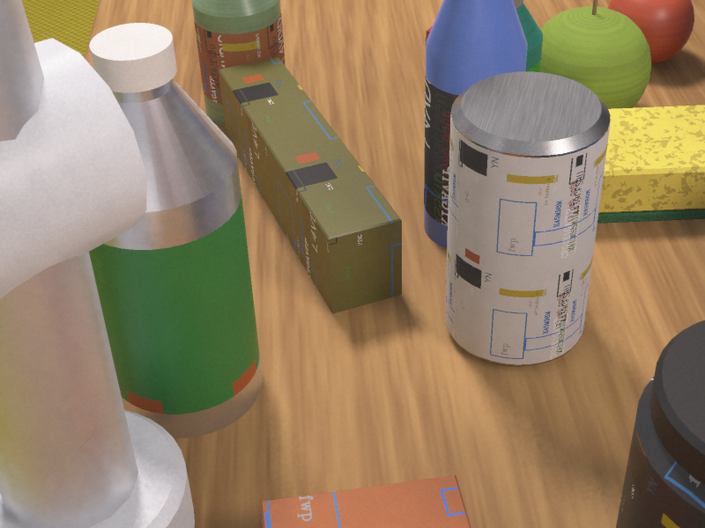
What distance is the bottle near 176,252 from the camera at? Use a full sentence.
Measured from the camera, the bottle near 176,252 is 42.3 centimeters away.
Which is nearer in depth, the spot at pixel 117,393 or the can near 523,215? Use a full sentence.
Of the spot at pixel 117,393 and the can near 523,215, the one in front from the camera's view is the spot at pixel 117,393.
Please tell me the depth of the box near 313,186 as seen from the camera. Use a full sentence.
Along the camera's viewing axis, the box near 313,186 is 55.1 centimeters out.
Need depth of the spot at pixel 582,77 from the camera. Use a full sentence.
The depth at the spot at pixel 582,77 is 63.5 centimeters.
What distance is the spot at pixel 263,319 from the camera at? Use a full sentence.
The depth at the spot at pixel 263,319 is 54.5 centimeters.
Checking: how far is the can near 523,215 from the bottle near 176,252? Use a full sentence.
The distance separating the can near 523,215 and the bottle near 176,252 is roughly 14.2 centimeters.
